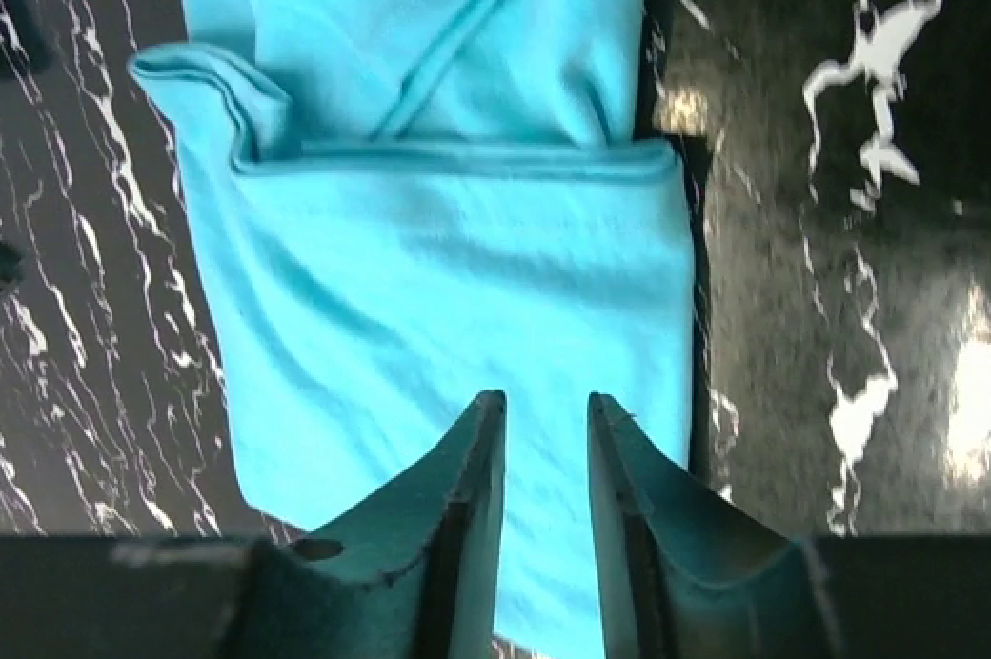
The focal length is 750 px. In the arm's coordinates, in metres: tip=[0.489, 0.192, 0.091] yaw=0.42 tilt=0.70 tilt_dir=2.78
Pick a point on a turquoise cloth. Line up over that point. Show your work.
Turquoise cloth: at (433, 221)
Spot straight below the gripper: (675, 298)
Gap right in the image: about -0.070 m
Gap up in the image: about 0.016 m
Image right, in the arm's axes = (cos(yaw), sin(yaw)) = (cos(0.42), sin(0.42)) = (0.913, 0.408)
Image up, in the arm's axes = (-sin(yaw), cos(yaw)) = (-0.408, 0.913)
Move = gap right * image right + gap up * image up = -0.070 * (0.913, 0.408) + 0.016 * (-0.408, 0.913) = (-0.070, -0.014) m
Goal = tip + move = (0.489, 0.192) + (-0.070, -0.014) = (0.419, 0.178) m
Distance to move = sqrt((-0.070)^2 + (-0.014)^2) = 0.071 m
Lined up to begin with (within 0.02 m)? 0.071 >= 0.02, so no
